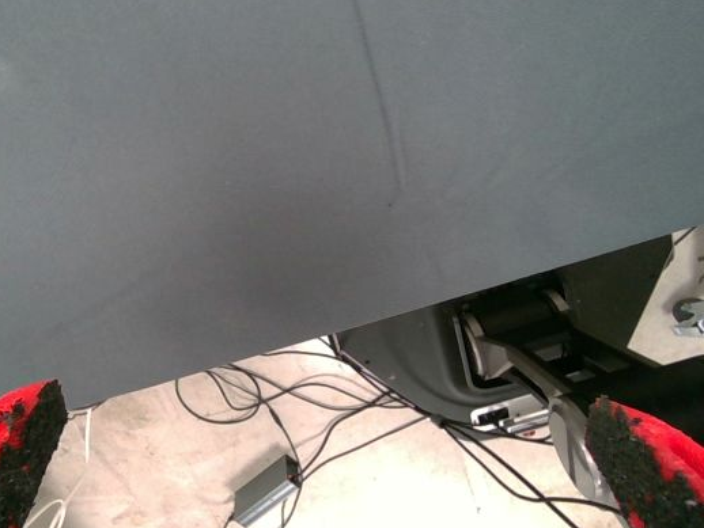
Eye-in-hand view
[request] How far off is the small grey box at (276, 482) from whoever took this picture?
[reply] 160.3 cm
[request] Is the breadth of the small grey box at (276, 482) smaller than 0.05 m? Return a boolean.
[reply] False
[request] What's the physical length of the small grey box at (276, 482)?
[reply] 26.8 cm
